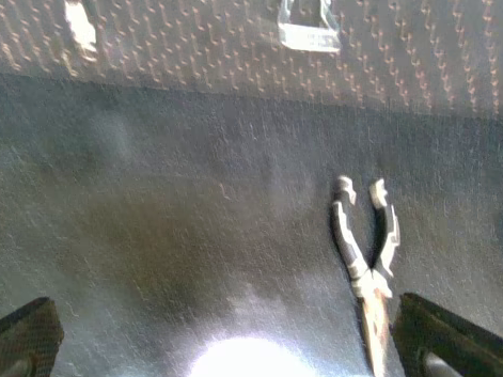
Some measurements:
if the hand moves 7.3 cm straight ahead, does it still fall short of the pliers at <371, 279>
A: Yes
B: No
Answer:
A
Is the target, the pliers at <371, 279>, left or right of where the fingers are?
A: right
B: left
Answer:
A
